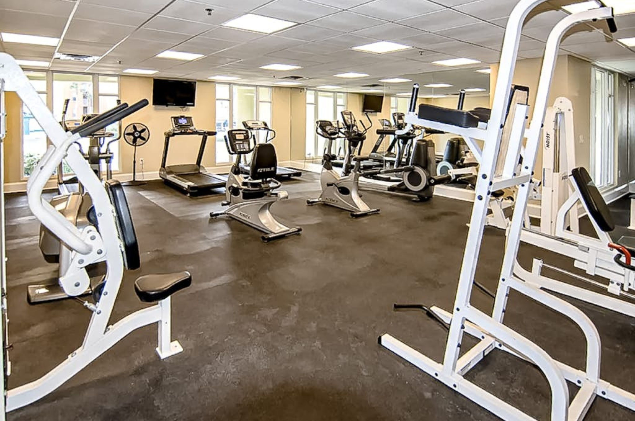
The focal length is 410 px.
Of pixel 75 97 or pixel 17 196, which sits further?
pixel 17 196

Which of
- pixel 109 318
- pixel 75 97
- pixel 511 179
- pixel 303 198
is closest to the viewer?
pixel 511 179

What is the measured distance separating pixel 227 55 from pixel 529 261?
198 inches

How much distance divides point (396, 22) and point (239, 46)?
234 cm

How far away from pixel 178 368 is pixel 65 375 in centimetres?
54

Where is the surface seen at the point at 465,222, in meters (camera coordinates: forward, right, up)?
(5.70, 2.04, -0.17)

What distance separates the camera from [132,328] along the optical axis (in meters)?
2.18

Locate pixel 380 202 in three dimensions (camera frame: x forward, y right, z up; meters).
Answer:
(7.07, 1.08, 0.13)

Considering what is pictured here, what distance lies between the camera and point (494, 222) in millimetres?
5395

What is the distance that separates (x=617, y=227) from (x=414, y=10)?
11.7 ft

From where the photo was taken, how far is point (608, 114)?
7555mm

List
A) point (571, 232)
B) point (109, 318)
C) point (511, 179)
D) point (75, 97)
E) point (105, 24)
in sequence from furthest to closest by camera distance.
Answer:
point (75, 97), point (105, 24), point (571, 232), point (109, 318), point (511, 179)

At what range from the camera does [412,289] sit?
3.43 metres

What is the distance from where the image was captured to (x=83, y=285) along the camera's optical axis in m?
1.95

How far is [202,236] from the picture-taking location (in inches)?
193

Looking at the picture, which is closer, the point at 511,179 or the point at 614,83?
the point at 511,179

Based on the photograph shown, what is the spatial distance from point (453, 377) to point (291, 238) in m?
2.94

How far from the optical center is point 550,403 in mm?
2055

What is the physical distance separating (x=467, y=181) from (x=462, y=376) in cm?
631

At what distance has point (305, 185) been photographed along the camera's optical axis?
28.8 ft

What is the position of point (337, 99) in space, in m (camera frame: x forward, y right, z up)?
(12.34, 0.59, 3.31)

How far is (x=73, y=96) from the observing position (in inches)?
330

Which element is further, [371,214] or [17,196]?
[17,196]
